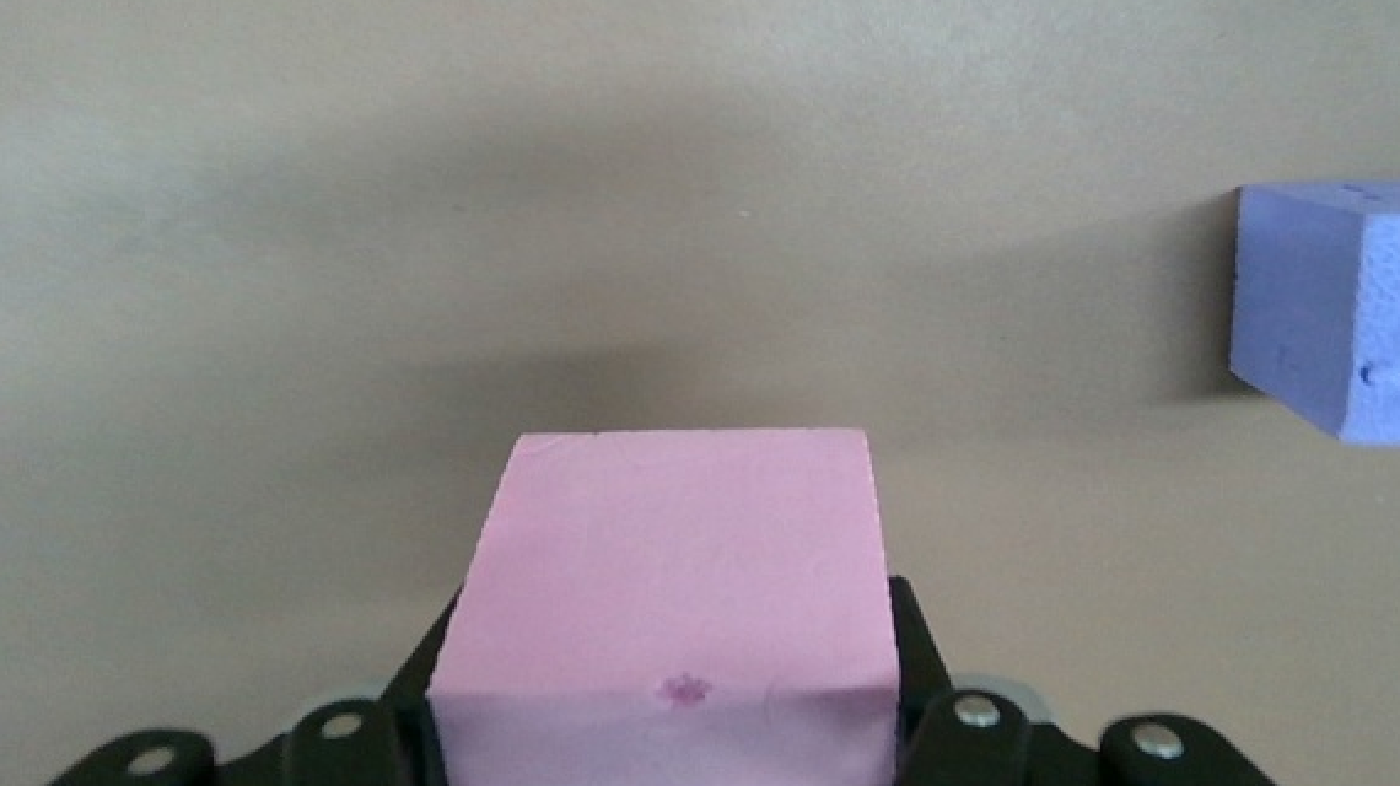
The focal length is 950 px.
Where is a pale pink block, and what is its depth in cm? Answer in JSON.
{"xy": [664, 674], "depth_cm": 11.5}
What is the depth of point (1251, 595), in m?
0.310
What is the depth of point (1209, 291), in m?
0.290
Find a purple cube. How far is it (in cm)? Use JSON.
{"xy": [1379, 288], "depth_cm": 22.8}
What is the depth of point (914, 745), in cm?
10.7
